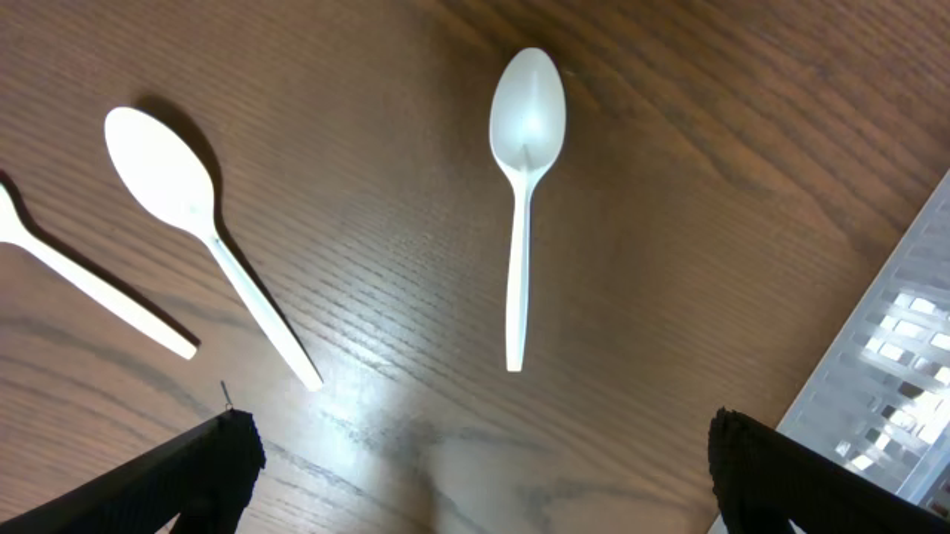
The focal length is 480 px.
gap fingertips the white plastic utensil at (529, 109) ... 18 centimetres.
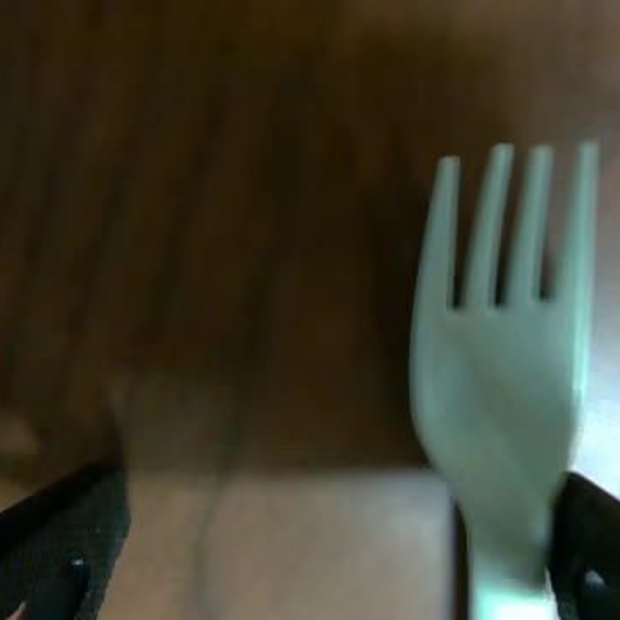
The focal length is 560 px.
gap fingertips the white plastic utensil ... 4 centimetres.
